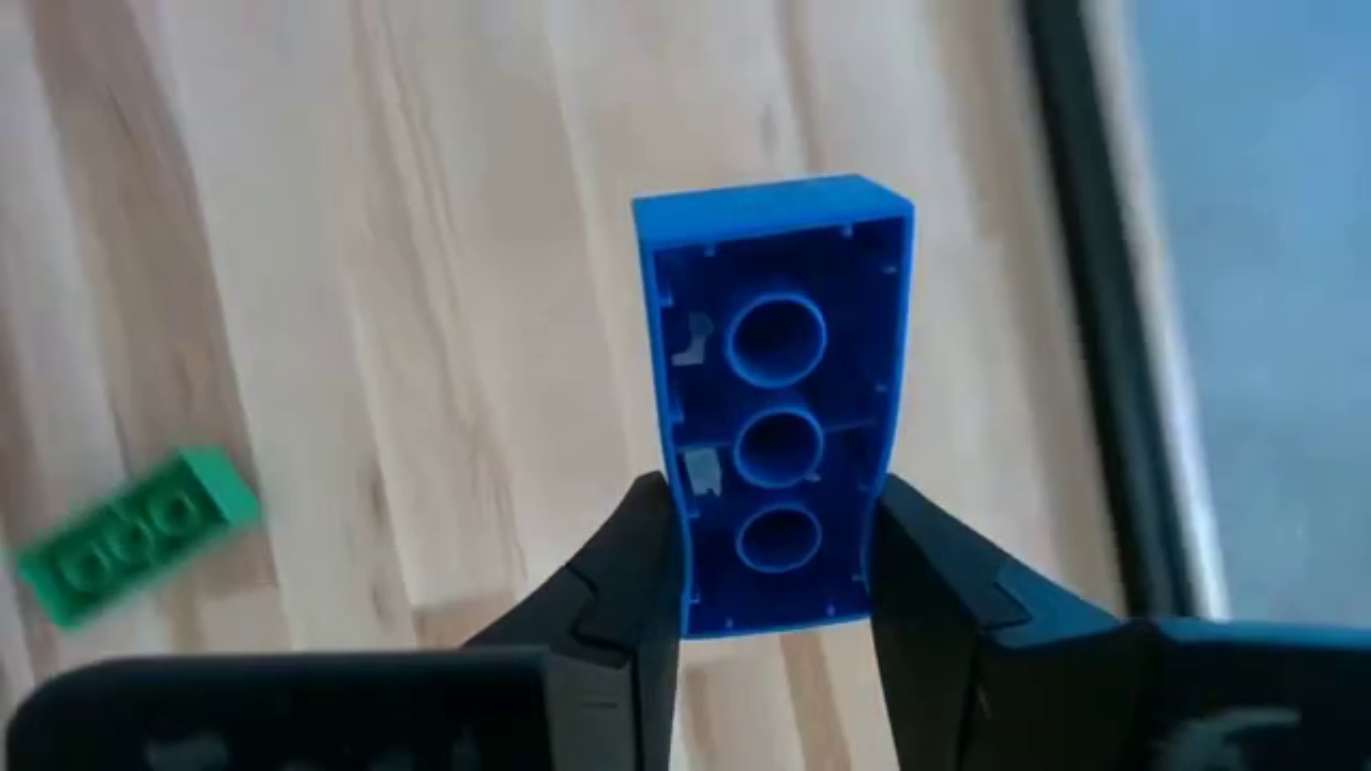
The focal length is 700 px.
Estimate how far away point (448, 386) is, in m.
0.256
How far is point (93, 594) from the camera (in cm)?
22.9
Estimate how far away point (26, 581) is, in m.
0.243
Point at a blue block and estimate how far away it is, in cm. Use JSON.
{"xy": [778, 264], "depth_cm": 8.3}
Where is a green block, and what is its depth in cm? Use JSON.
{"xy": [131, 536], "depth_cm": 23.1}
